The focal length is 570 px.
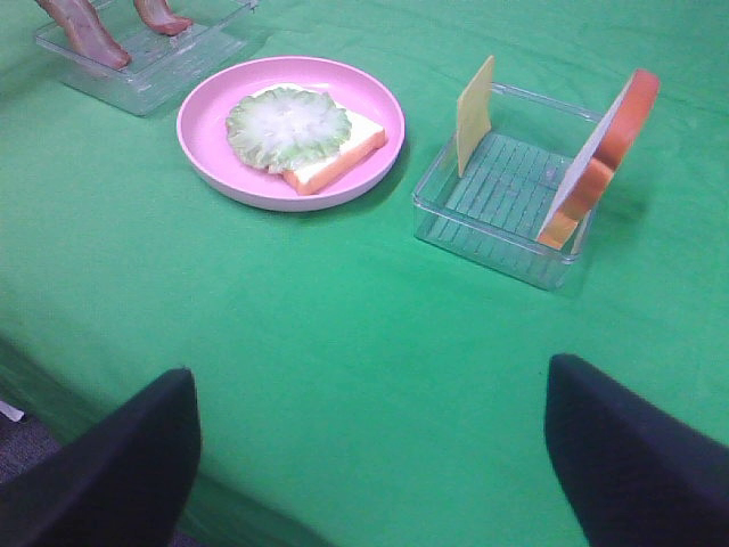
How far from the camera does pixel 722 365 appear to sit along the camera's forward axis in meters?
0.413

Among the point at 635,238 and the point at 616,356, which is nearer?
the point at 616,356

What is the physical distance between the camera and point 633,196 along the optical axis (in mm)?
525

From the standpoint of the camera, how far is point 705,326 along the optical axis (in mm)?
435

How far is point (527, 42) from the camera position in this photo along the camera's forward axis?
0.694m

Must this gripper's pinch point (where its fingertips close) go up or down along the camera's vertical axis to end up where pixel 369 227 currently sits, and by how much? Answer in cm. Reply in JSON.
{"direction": "up", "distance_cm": 5.2}

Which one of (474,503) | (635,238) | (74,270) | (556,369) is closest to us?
(556,369)

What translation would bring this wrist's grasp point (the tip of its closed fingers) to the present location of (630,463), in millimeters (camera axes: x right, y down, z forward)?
(41, 1, -32)

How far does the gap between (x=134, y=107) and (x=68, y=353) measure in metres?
0.272

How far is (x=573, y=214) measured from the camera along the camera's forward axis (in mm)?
439

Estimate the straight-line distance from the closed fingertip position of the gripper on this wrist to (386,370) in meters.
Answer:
0.277

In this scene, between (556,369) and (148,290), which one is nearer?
(556,369)

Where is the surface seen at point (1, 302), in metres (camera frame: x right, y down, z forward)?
(-0.260, 0.036, 0.411)

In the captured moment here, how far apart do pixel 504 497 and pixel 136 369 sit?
249 mm

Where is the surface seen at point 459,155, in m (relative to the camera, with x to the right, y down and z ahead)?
(0.085, -0.087, 0.510)

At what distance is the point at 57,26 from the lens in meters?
0.631

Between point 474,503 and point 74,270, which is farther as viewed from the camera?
point 74,270

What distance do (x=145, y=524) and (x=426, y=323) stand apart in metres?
0.337

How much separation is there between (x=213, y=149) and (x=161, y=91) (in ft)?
0.387

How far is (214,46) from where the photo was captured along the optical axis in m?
0.643

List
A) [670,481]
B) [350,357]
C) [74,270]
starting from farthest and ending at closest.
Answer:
[74,270] → [350,357] → [670,481]

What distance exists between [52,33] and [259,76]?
24.0cm

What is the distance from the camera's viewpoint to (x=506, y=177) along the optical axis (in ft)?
1.747

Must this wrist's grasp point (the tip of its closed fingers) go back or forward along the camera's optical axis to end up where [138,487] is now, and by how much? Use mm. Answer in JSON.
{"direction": "back", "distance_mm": 30}

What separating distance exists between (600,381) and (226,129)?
48.6 cm

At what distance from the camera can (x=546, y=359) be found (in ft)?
1.333

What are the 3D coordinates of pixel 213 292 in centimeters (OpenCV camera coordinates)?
(-11.3, 3.0, 42.6)
